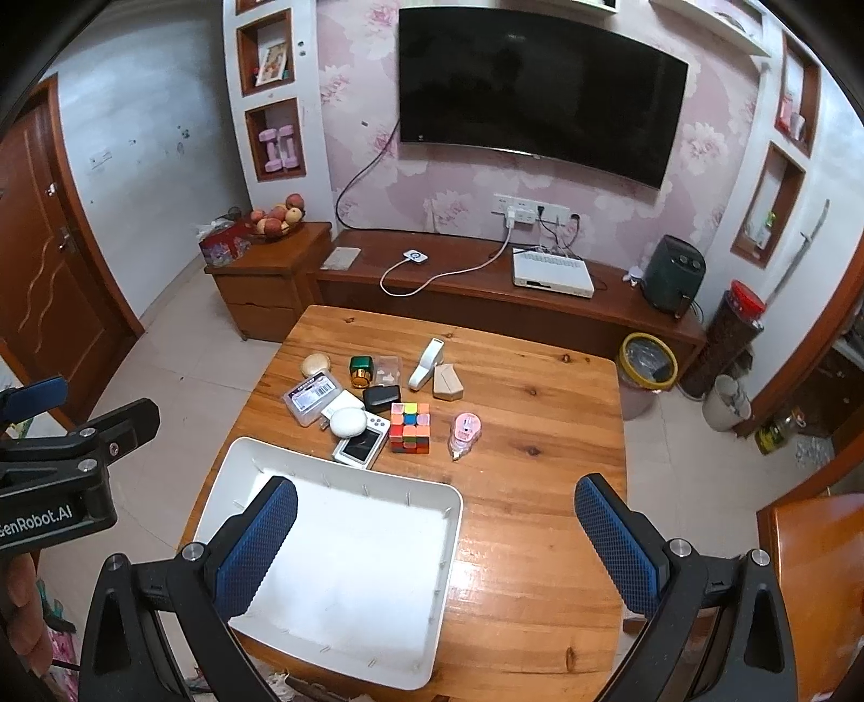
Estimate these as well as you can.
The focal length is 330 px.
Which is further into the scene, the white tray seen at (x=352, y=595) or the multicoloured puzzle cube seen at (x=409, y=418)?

multicoloured puzzle cube

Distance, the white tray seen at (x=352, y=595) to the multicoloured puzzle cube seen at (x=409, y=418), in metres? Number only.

0.248

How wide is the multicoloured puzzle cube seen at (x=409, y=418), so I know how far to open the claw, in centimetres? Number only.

5.3

